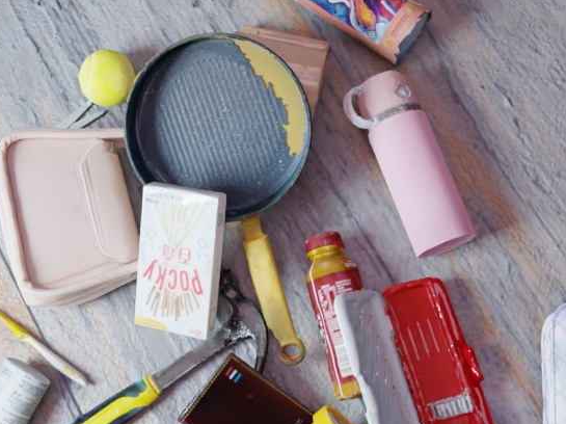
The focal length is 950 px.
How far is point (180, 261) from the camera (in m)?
0.989
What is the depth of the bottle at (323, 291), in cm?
100.7
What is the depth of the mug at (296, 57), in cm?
105.7
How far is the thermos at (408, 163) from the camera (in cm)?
101.2
